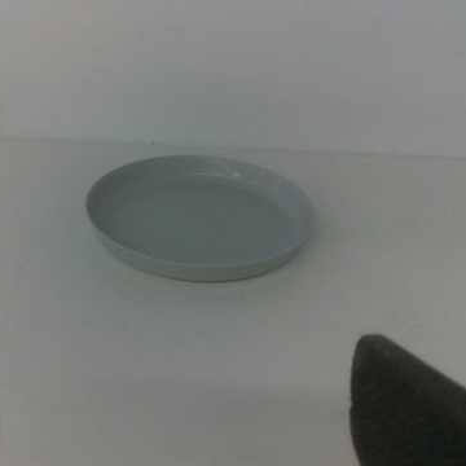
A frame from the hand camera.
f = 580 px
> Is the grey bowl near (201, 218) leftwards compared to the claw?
no
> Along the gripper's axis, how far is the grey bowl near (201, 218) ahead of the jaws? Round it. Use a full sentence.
The remaining forward travel before the fingers are even with the grey bowl near (201, 218) is 35 centimeters.
